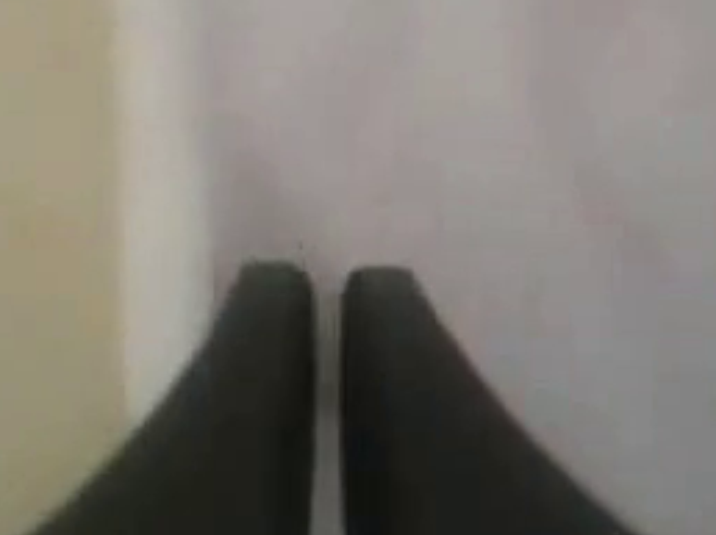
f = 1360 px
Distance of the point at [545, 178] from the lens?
I'd say 162 millimetres.
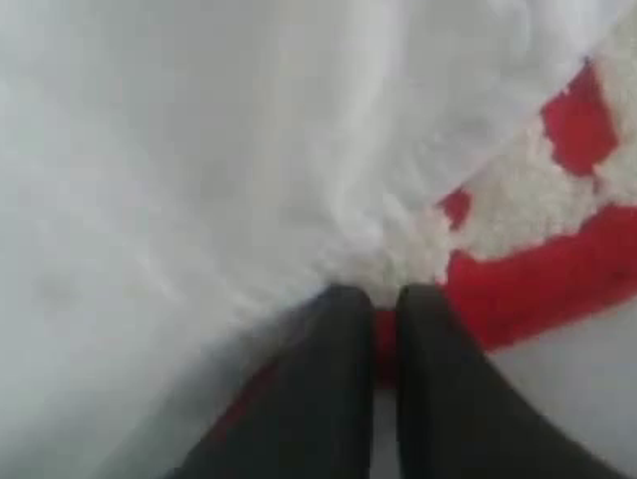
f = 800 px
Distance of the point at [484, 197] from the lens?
I'd say 124 millimetres.
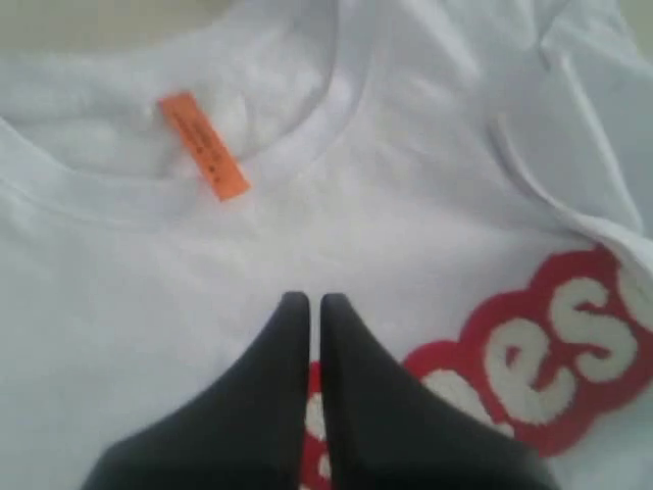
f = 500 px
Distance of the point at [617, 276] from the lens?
I'd say 225 millimetres.
